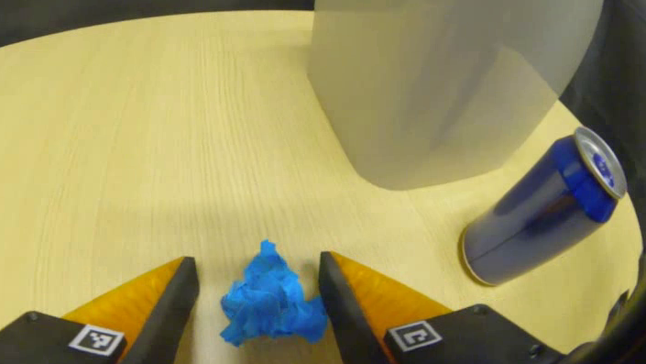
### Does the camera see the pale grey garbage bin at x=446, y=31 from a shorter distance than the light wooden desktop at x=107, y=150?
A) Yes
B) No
A) Yes

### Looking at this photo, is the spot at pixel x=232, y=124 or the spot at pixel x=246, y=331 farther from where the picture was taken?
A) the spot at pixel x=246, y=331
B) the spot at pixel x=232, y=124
B) the spot at pixel x=232, y=124

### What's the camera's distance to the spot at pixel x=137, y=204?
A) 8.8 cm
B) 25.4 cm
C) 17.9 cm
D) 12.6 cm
C) 17.9 cm

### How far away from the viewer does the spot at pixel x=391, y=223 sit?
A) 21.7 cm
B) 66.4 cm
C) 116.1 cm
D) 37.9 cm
A) 21.7 cm

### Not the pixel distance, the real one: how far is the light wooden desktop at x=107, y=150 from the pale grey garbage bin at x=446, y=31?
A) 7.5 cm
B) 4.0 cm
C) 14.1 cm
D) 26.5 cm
D) 26.5 cm

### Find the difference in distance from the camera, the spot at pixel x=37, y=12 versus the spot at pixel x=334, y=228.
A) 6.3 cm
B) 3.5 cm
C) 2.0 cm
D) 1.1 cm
A) 6.3 cm

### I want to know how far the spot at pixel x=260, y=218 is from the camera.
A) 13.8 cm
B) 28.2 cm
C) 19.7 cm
C) 19.7 cm

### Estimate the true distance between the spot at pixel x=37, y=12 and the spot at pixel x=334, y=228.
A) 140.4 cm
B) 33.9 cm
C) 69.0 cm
C) 69.0 cm

